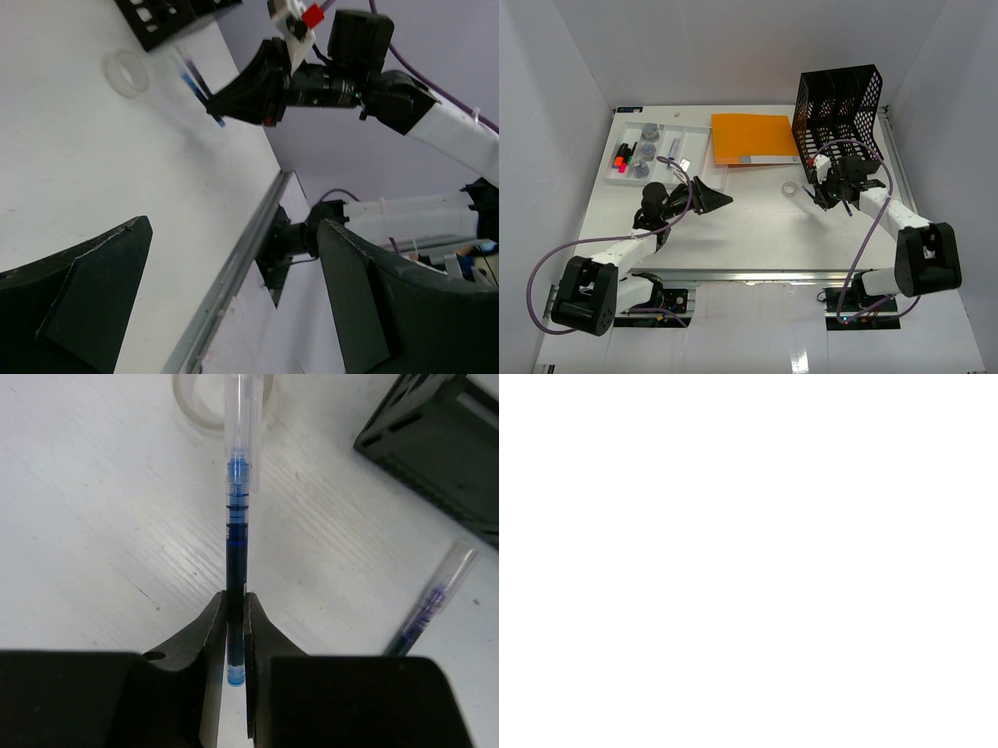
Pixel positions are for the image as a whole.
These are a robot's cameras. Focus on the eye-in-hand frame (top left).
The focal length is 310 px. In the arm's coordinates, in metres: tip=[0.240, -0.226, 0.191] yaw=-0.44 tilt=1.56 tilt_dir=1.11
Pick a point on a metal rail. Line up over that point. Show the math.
Metal rail: pixel (234, 269)
Where the gripper would land: (34, 287)
Gap right in the picture ≈ 0.263 m
Gap up in the picture ≈ 0.111 m
Picture right, in the arm's axes = (cos(yaw), sin(yaw)) = (cos(-0.44), sin(-0.44)) = (0.905, -0.426)
Picture up, in the arm's axes = (-sin(yaw), cos(yaw)) = (0.426, 0.905)
Move = gap right · picture right + gap up · picture up = 0.263 · (0.905, -0.426) + 0.111 · (0.426, 0.905) = (0.285, -0.012) m
Target = tip + move = (0.240, -0.226) + (0.285, -0.012) = (0.525, -0.238) m
Length of the move = √(0.285² + (-0.012)²) = 0.285 m
Lined up before moving (within 0.02 m)? 0.285 ≥ 0.02, so no
